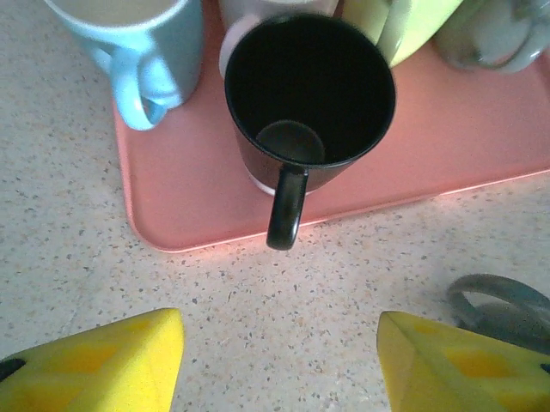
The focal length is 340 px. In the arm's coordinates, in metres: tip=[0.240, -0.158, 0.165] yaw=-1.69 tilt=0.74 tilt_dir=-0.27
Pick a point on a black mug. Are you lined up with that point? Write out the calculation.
Black mug: pixel (310, 89)
Going straight down, the gripper lands at: (253, 306)
Offset right in the image ~ 0.033 m
Offset up in the image ~ 0.141 m
Image right, in the arm's axes = (cos(yaw), sin(yaw)) = (cos(-1.69), sin(-1.69)) = (-0.119, -0.993)
Image up, in the arm's axes = (-sin(yaw), cos(yaw)) = (0.993, -0.119)
Move = offset right * image right + offset up * image up = 0.033 * (-0.119, -0.993) + 0.141 * (0.993, -0.119) = (0.136, -0.050) m
New position = tip + move = (0.240, -0.158) + (0.136, -0.050) = (0.376, -0.208) m
Distance to move = sqrt(0.136**2 + (-0.050)**2) = 0.145 m
Lined up (within 0.02 m)? 0.145 >= 0.02, so no
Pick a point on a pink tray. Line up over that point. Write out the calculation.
Pink tray: pixel (467, 130)
Going straight down, the gripper lands at: (253, 306)
Offset right in the image ~ 0.181 m
Offset up in the image ~ 0.145 m
Image right, in the arm's axes = (cos(yaw), sin(yaw)) = (cos(-1.69), sin(-1.69)) = (-0.119, -0.993)
Image up, in the arm's axes = (-sin(yaw), cos(yaw)) = (0.993, -0.119)
Move = offset right * image right + offset up * image up = 0.181 * (-0.119, -0.993) + 0.145 * (0.993, -0.119) = (0.122, -0.197) m
New position = tip + move = (0.240, -0.158) + (0.122, -0.197) = (0.362, -0.355) m
Distance to move = sqrt(0.122**2 + (-0.197)**2) = 0.232 m
Lined up to begin with (within 0.02 m)? 0.232 >= 0.02, so no
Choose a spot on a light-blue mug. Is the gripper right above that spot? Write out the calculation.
Light-blue mug: pixel (143, 42)
Going straight down, the gripper lands at: (253, 306)
Offset right in the image ~ -0.064 m
Offset up in the image ~ 0.136 m
Image right, in the arm's axes = (cos(yaw), sin(yaw)) = (cos(-1.69), sin(-1.69)) = (-0.119, -0.993)
Image up, in the arm's axes = (-sin(yaw), cos(yaw)) = (0.993, -0.119)
Move = offset right * image right + offset up * image up = -0.064 * (-0.119, -0.993) + 0.136 * (0.993, -0.119) = (0.143, 0.047) m
New position = tip + move = (0.240, -0.158) + (0.143, 0.047) = (0.383, -0.111) m
Distance to move = sqrt(0.143**2 + 0.047**2) = 0.151 m
Lined up (within 0.02 m)? 0.151 >= 0.02, so no
